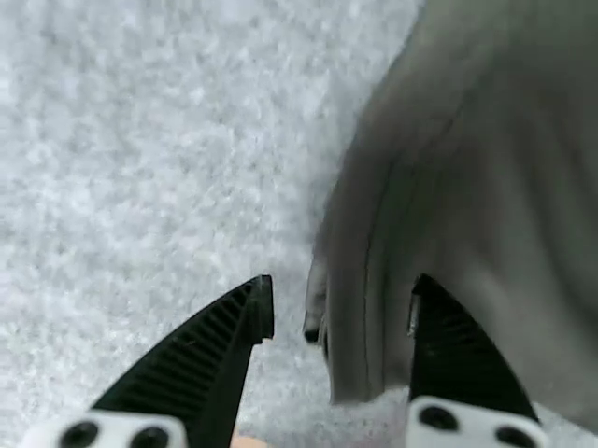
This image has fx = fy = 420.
The vector from the surface at (151, 36) to the surface at (530, 230) has a length of 12 cm.
Between the surface at (439, 276) and the surface at (440, 333), the more distant from the lens is the surface at (439, 276).
Measured from the camera, the surface at (268, 162) is 12 cm away.
Measured in 3D, the distance from the surface at (439, 276) to the surface at (440, 333) is 4 cm.
Out of the surface at (530, 230) and the surface at (151, 36), the one further from the camera is the surface at (530, 230).
The surface at (538, 51) lies at roughly 10 cm from the camera.
The distance of the surface at (29, 365) from the surface at (268, 162) is about 15 cm.
